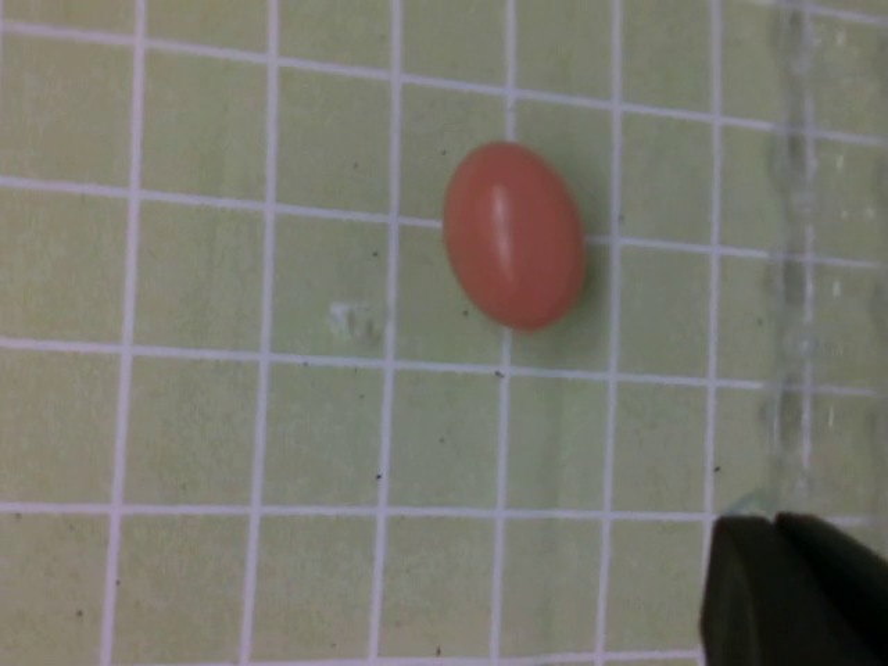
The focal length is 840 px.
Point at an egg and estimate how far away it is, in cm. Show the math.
Position in the image: (514, 229)
Edges: (483, 145), (543, 324)
Size in pixels = √((543 - 483)² + (324 - 145)²) = 189 px
Physical size ≈ 5.9 cm
Depth = focal length × physical size / size in pixels = 840 × 5.9 / 189 = 26.2 cm
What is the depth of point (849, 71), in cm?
32.5
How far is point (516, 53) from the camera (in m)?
0.292
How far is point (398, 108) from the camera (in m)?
0.281
